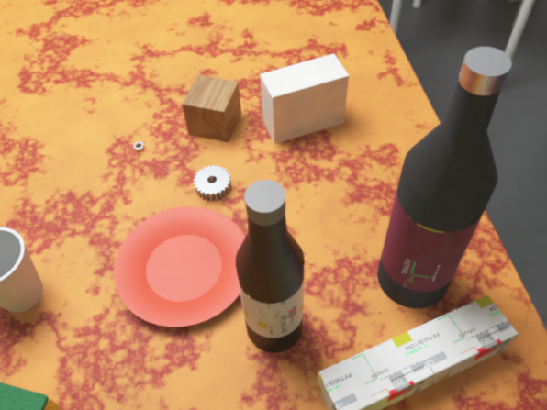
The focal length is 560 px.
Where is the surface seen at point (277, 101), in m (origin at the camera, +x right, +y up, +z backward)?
(0.005, 0.127, -0.686)

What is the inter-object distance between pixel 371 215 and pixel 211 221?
0.191 meters

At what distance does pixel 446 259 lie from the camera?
519mm

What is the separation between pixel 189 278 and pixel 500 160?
1.413m

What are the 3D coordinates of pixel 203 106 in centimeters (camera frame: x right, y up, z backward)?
(-9.0, 12.6, -71.0)

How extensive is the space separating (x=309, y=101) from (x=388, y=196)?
0.507 ft

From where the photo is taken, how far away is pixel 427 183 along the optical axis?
452 mm

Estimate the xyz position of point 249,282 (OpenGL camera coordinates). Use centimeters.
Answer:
(-2.0, -6.4, -46.7)

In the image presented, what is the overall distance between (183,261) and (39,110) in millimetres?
353

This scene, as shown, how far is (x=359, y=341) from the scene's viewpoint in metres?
0.582

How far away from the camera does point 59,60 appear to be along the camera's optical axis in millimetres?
866

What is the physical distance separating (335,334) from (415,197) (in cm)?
19.3

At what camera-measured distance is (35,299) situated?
2.007ft

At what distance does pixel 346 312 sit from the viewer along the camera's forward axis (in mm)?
602

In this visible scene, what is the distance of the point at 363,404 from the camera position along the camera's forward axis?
19.92 inches

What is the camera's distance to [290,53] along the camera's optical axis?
2.802 ft

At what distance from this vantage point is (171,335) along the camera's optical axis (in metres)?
0.591
